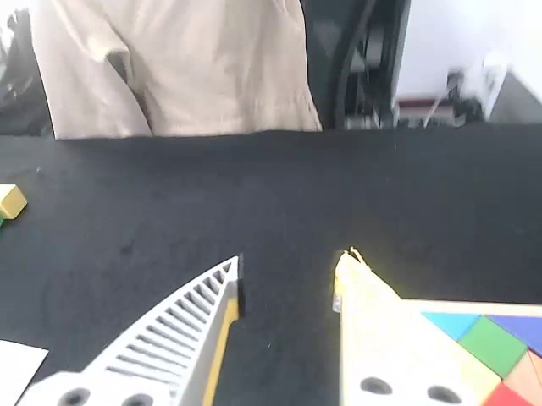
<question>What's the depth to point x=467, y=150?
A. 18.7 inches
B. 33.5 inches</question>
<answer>A</answer>
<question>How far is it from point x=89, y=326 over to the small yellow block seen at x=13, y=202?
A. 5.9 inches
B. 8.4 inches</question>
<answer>B</answer>
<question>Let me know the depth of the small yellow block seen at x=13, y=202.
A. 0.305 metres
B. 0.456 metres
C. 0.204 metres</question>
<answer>B</answer>
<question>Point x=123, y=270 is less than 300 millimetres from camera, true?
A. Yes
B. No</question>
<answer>B</answer>
